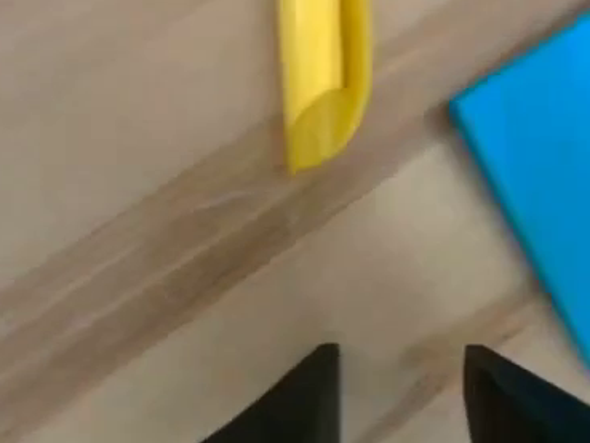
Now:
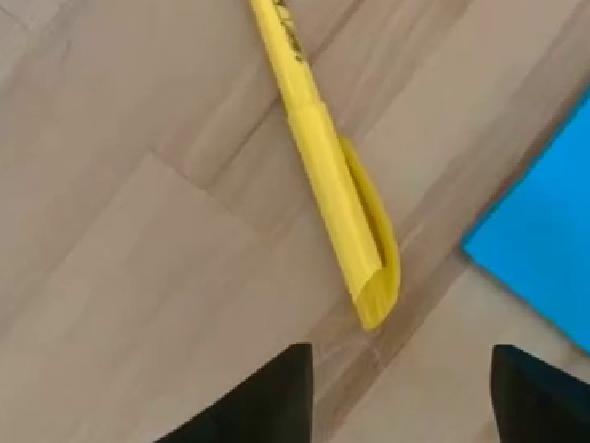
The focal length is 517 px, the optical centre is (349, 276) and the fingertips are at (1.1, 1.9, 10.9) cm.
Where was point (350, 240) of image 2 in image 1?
[312, 35]
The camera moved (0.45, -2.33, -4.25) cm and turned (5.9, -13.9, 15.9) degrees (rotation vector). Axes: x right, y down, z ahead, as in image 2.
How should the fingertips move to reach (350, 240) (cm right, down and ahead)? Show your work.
Same point in image 1: (312, 35)
Lens distortion: small
Without the rotation = (312, 35) rotated by (-5.9, 13.9, -15.9) degrees = (380, 98)
Shift in y = 98 - 240 = -142 px
Pixels from centre = 98 - 276 = -178 px
Depth = (focal length * move down - pixels from centre * move ahead) / shift = (517 * (-2.33) - (-178) * (-4.25)) / (-142) = (-1204.61 - 756.5) / (-142) = -1961.11 / (-142) = 13.8 cm
Right of the camera = (x - centre x) * depth / focal length = (350 - 349) * 13.8 / 517 = 0.0 cm
Down from the camera = (y - centre y) * depth / focal length = (240 - 276) * 13.8 / 517 = -1.0 cm
Offset = (right, down, depth) - fingertips = (0.0, -1.0, 13.8) - (1.1, 1.9, 10.9) = (-1.1, -2.9, 2.9) cm
If I closed now, would that point be between the fingertips? no
